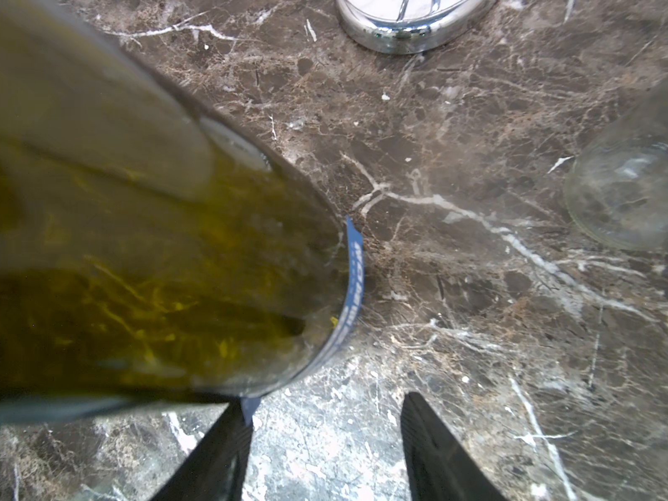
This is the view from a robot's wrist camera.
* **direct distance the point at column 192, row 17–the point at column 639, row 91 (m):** 0.408
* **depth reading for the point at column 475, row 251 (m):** 0.203
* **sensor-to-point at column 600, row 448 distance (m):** 0.170
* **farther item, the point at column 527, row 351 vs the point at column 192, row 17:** point at column 192, row 17
